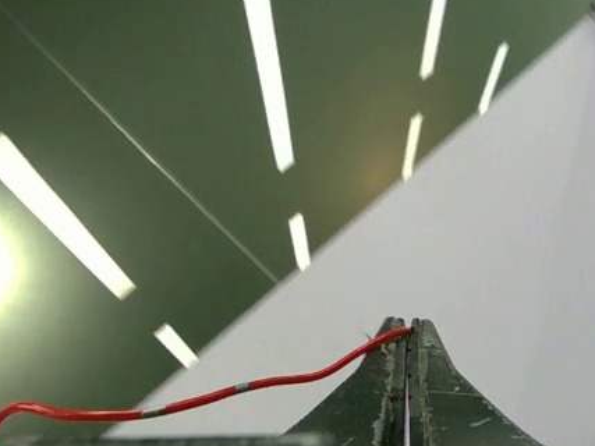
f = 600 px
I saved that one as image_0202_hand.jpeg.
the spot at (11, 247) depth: 1.130 m
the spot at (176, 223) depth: 1.141 m
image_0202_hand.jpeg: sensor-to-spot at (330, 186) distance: 1.183 m
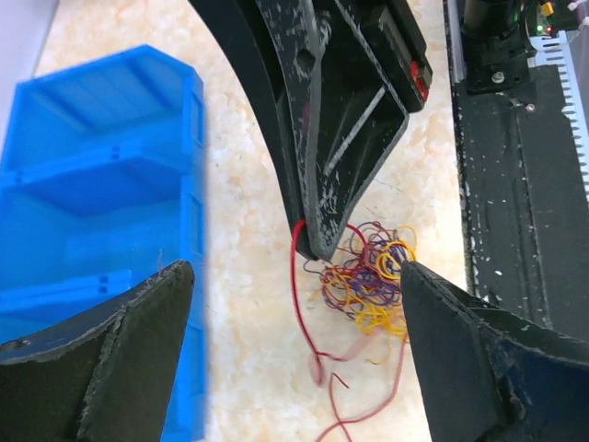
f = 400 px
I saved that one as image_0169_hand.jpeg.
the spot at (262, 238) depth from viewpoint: 0.488 m
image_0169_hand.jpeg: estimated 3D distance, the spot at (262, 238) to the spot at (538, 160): 0.323 m
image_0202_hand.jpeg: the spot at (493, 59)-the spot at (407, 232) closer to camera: The spot at (407, 232)
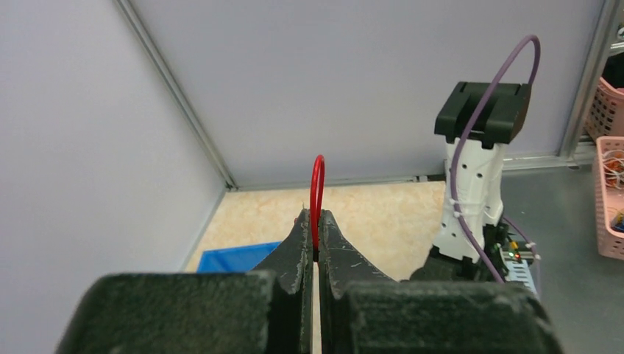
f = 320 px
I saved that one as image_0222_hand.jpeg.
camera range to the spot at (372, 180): 0.984 m
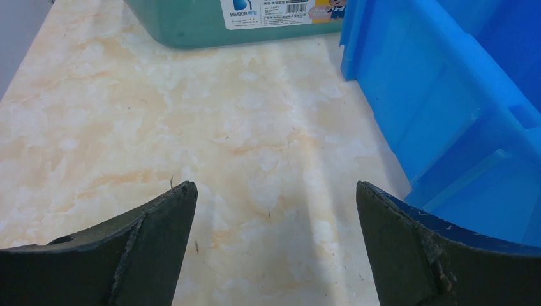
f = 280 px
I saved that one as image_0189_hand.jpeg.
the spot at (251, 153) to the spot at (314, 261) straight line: 0.097 m
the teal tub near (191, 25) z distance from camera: 0.264 m
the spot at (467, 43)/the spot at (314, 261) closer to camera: The spot at (467, 43)
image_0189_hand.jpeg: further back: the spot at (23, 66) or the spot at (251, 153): The spot at (23, 66)
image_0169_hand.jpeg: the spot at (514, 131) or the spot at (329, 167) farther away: The spot at (514, 131)
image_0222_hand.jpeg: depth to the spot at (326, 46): 0.760 m
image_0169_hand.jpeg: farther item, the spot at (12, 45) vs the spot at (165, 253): The spot at (12, 45)
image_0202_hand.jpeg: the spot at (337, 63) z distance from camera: 1.286 m
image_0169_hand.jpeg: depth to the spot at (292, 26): 0.140 m
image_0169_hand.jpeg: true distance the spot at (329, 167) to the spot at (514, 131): 0.376 m
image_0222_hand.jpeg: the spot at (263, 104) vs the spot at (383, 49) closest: The spot at (383, 49)
